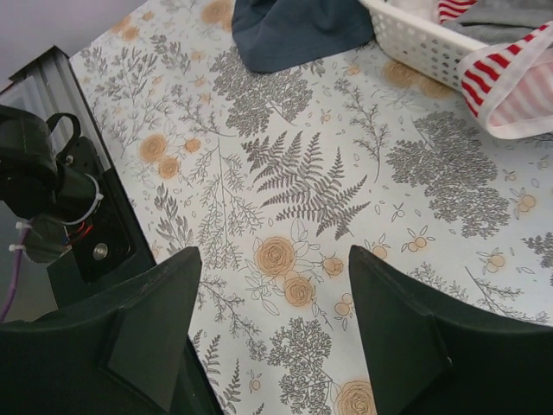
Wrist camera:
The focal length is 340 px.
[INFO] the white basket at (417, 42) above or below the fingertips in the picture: above
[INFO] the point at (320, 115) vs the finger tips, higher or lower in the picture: higher
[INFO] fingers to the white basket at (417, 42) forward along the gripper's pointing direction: 0.23 meters
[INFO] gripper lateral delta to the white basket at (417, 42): right 0.13 meters
